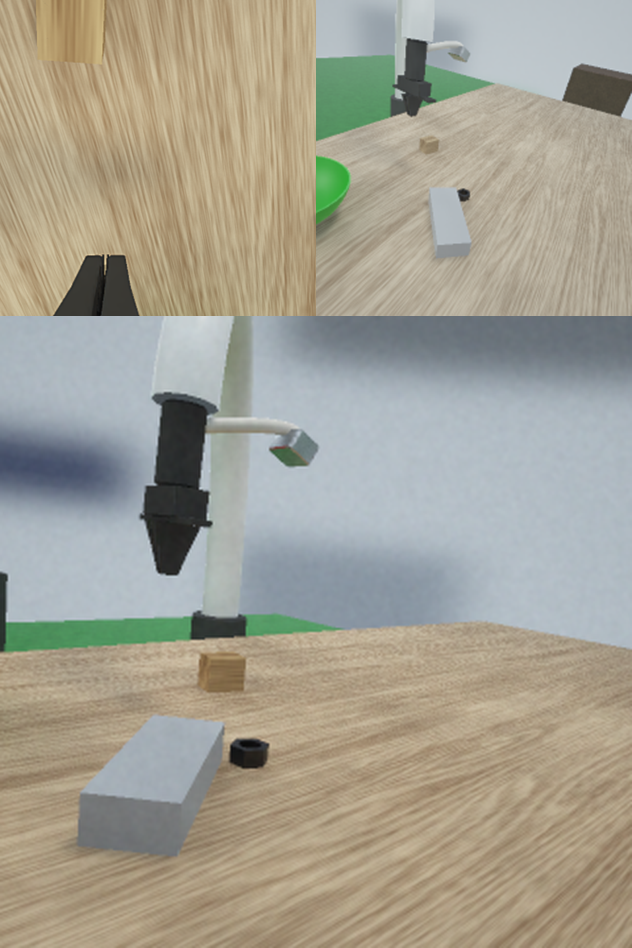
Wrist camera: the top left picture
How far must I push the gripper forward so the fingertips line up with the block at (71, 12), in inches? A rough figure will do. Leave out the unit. 3
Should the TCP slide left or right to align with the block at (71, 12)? left
